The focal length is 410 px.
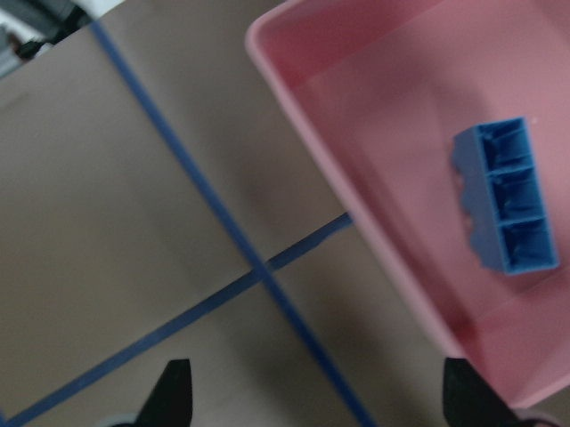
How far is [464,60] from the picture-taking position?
30.7 cm

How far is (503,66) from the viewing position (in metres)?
0.31

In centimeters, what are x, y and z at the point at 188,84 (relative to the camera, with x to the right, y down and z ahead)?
(-7.4, -9.4, 30.2)

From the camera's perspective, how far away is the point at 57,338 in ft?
1.03

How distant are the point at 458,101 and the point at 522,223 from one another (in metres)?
0.10

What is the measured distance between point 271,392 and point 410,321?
11.8cm

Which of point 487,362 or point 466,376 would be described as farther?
point 487,362

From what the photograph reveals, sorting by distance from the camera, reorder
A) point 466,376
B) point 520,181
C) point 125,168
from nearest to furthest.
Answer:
point 466,376 < point 520,181 < point 125,168

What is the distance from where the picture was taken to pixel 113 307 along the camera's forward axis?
0.31 m

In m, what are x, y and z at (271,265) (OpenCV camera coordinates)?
(-0.013, 0.040, 0.309)

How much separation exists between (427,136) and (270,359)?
20.5cm

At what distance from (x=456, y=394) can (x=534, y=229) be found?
0.20 metres

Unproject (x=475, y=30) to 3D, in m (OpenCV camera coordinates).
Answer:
(0.139, -0.136, 0.307)

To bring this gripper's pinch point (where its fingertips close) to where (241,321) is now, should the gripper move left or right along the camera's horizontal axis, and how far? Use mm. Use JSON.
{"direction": "left", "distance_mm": 47}

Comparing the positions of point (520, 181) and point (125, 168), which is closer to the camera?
point (520, 181)

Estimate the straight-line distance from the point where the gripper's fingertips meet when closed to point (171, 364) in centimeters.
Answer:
5.7

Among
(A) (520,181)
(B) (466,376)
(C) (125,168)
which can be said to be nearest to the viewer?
(B) (466,376)

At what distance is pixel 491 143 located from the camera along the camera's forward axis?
0.964 ft

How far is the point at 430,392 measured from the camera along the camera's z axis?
30.9 centimetres

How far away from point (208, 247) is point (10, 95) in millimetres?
202

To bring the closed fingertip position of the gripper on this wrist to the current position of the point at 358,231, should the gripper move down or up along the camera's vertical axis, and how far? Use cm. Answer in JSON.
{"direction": "up", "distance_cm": 4.4}

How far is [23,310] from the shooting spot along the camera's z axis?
0.31 m

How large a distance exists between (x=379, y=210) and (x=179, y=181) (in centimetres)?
15.2

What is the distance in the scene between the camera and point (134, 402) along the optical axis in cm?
31.3

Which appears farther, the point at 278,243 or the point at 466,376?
the point at 278,243

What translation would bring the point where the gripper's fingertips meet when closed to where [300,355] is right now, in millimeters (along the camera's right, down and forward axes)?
(-3, 50, 152)

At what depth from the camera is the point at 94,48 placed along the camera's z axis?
318mm
